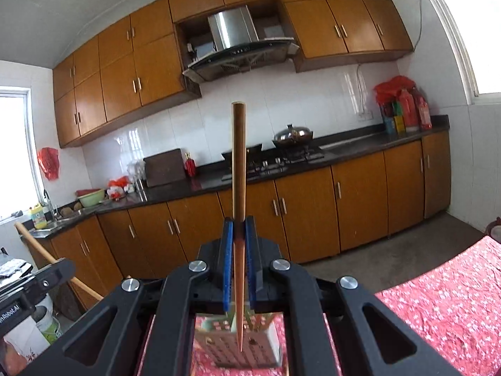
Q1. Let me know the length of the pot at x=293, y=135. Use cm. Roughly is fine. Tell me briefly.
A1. Around 28 cm, longest side.

